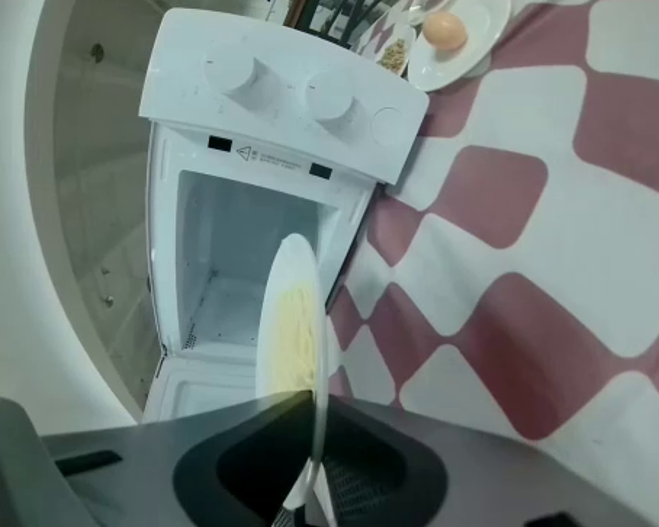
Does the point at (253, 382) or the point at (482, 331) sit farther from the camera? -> the point at (253, 382)
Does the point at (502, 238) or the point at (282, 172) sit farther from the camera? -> the point at (282, 172)
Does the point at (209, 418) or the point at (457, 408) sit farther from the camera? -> the point at (457, 408)
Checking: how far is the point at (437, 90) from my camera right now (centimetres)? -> 18.2 centimeters
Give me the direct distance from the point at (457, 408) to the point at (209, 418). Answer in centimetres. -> 14.4 centimeters
